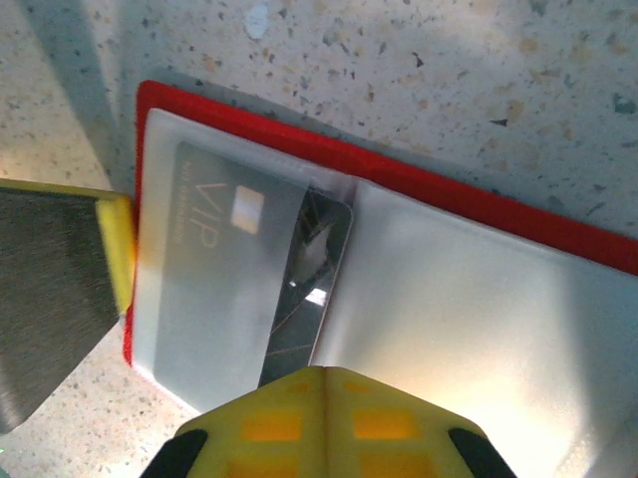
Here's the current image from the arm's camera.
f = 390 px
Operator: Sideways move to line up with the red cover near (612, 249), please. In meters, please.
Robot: Right by 0.05 m.
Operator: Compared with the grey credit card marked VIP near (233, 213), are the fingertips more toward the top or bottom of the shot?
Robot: Bottom.
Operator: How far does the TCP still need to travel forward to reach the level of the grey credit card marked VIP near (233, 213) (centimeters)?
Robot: About 3 cm.
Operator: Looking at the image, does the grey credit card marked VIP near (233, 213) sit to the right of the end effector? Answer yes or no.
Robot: No.
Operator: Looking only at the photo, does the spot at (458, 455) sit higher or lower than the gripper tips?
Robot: Lower.
